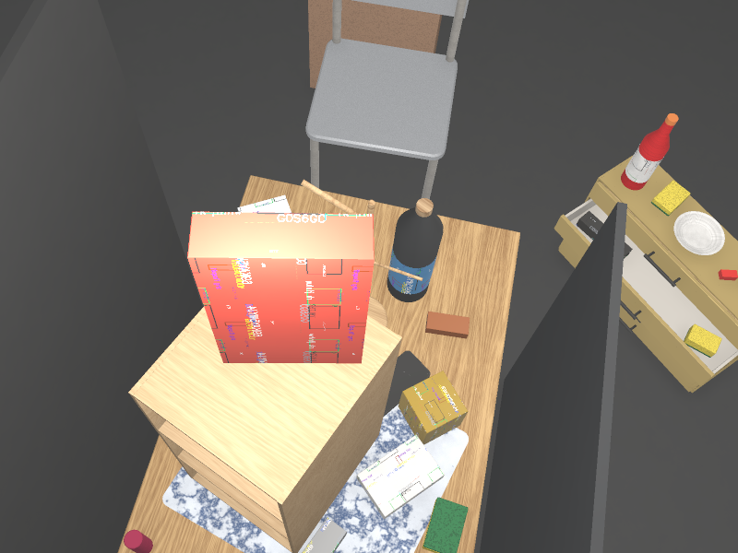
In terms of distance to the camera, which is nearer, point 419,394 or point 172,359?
point 172,359

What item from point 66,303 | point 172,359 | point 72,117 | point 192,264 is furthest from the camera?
point 66,303

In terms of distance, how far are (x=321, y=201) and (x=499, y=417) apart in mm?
1087

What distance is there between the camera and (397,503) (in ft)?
4.508

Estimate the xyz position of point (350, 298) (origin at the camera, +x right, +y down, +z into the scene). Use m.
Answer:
(-0.020, 0.023, 0.817)

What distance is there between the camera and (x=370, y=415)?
1.177 metres

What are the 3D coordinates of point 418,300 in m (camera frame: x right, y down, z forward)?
(0.104, 0.049, 1.593)

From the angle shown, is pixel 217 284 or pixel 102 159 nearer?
pixel 217 284

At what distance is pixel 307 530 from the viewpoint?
129.6 cm

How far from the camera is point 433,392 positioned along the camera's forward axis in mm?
1404

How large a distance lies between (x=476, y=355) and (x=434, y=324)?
0.344 ft

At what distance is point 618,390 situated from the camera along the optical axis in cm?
249.8

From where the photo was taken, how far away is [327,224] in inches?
29.63

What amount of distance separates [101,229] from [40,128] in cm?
36.1

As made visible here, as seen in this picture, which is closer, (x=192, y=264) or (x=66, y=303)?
(x=192, y=264)

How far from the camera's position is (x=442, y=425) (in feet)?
4.522

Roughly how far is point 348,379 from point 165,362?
23.8 centimetres

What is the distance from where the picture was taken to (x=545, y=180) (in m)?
2.864

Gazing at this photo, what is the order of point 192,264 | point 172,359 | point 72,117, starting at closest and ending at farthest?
point 192,264 < point 172,359 < point 72,117

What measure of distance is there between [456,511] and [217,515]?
43.4 centimetres

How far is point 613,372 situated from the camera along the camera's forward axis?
4.463 feet

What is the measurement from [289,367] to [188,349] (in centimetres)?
13.4

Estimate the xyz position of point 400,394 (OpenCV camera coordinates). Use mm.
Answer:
(63, 231, 1490)
